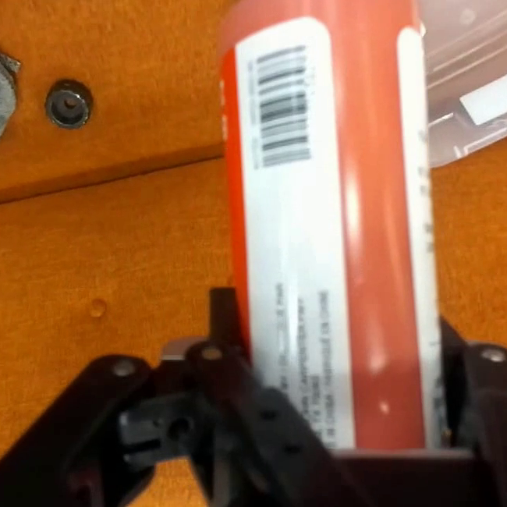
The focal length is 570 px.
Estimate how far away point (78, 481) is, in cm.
9.0
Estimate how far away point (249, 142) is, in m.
0.131
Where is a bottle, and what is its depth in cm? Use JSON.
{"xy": [293, 230], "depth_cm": 12.5}
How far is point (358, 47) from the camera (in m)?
0.123
